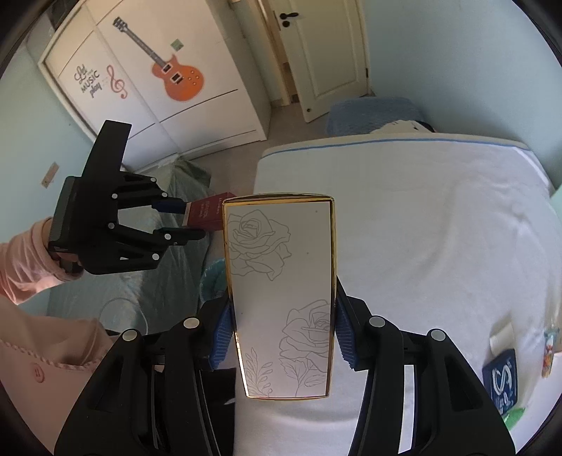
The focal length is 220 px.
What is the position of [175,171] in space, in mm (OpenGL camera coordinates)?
(-575, 312, -1017)

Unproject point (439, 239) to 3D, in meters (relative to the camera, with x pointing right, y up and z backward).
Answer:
(0.199, -0.012, -0.225)

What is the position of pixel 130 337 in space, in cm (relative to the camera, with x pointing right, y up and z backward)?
(-6.0, -4.2, -6.0)

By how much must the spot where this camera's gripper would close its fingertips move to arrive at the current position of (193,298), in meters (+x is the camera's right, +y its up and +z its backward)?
(-0.473, -0.325, -0.890)

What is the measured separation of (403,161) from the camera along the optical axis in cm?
29.8

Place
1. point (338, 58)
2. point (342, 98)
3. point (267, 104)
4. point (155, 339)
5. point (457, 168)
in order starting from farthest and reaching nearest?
point (267, 104) > point (342, 98) > point (338, 58) > point (457, 168) > point (155, 339)

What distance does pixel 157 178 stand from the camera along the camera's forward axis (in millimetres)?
1001

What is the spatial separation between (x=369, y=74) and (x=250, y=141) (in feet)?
4.188

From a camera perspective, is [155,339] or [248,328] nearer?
[155,339]

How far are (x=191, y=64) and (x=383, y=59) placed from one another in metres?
1.363

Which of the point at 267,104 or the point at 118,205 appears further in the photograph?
the point at 267,104

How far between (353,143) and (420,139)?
0.438 feet

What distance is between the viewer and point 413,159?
296mm

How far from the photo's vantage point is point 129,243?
17.1 cm

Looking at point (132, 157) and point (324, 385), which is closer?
point (324, 385)

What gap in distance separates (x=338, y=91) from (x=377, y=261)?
181.0 centimetres

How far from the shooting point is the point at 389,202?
270mm

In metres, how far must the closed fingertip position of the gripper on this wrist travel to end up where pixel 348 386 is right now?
0.152

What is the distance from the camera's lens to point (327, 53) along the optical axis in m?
1.222

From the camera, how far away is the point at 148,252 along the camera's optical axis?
7.01 inches

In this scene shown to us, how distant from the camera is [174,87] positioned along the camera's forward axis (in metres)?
1.192

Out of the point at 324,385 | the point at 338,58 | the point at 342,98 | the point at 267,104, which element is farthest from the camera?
the point at 267,104

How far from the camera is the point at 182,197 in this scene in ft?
3.376

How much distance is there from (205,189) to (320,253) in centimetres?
121.2

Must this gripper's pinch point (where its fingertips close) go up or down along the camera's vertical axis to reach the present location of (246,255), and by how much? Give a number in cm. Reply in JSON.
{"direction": "up", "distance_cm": 2.5}

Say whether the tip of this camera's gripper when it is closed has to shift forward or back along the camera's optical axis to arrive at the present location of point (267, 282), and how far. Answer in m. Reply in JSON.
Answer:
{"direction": "back", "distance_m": 0.033}

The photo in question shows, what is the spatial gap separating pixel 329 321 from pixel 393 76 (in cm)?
162.4
